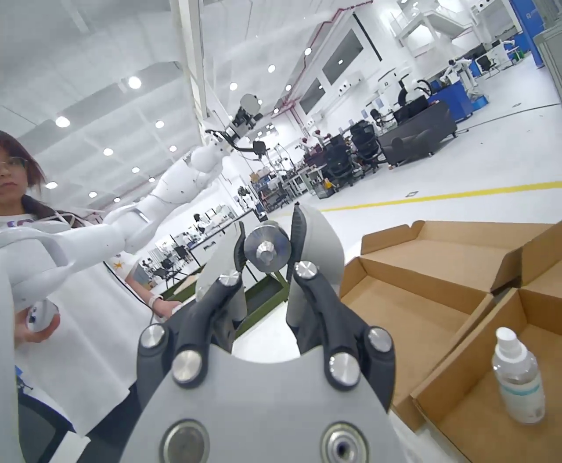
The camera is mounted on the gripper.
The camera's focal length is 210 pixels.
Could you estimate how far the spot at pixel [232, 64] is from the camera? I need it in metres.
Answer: The spot at pixel [232, 64] sits about 4.604 metres away.
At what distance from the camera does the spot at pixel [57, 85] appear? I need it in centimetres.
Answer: Its depth is about 300.3 centimetres.
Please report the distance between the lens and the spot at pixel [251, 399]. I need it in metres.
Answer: About 0.052 metres.
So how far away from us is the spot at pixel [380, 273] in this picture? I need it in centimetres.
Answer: The camera is 51.1 centimetres from the spot at pixel [380, 273].
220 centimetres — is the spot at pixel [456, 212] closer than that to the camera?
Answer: Yes
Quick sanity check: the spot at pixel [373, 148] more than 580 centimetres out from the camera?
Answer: No
